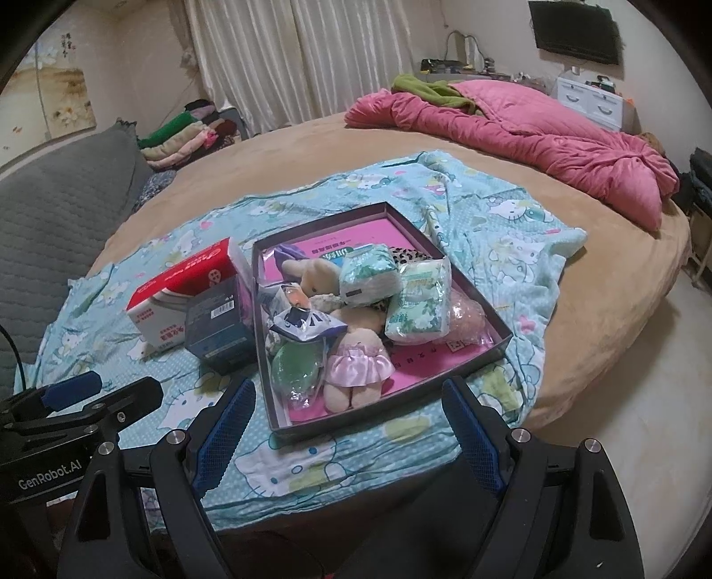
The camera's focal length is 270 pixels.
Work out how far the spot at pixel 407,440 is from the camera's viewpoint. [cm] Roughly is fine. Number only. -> 20
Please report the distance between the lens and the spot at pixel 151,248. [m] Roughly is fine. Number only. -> 0.57
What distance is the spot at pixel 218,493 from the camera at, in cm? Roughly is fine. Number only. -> 19
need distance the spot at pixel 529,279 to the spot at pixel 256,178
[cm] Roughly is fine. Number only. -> 77
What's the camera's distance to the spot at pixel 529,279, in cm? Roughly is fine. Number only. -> 29
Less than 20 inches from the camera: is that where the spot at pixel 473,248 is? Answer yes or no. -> yes
